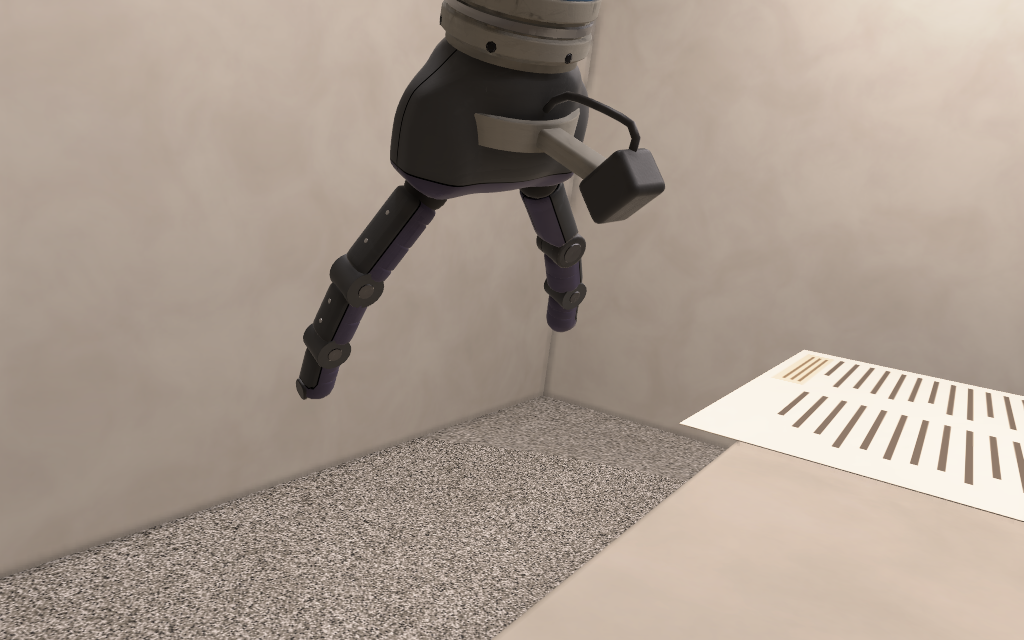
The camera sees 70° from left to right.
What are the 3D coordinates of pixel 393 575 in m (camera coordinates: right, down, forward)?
(-0.377, 0.813, 2.346)

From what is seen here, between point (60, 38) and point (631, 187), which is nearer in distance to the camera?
point (631, 187)

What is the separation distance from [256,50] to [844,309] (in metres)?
2.934

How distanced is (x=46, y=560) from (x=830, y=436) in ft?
7.222

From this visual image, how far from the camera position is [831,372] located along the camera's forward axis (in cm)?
249.3

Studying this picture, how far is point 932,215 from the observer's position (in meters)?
3.463

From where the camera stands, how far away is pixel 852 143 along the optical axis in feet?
11.870

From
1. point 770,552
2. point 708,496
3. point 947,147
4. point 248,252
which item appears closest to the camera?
point 770,552

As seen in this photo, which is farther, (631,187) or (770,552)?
(770,552)

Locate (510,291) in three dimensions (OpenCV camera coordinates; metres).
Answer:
(-0.008, -0.158, 4.079)

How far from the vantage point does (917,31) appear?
343.6 cm

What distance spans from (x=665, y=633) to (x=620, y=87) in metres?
3.819

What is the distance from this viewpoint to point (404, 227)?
0.306 m

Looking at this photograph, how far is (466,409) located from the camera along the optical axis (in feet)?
12.932

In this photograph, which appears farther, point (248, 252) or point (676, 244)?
point (676, 244)

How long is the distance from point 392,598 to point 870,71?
10.517ft

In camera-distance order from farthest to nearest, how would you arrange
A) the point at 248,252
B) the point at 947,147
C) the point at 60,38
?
the point at 947,147
the point at 248,252
the point at 60,38

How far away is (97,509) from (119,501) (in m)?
0.069

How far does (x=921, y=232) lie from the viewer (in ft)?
11.458

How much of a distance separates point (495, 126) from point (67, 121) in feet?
6.942

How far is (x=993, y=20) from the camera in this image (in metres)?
3.279

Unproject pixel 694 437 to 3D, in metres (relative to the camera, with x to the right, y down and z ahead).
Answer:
(1.031, 0.664, 4.164)

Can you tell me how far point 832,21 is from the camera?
3622mm
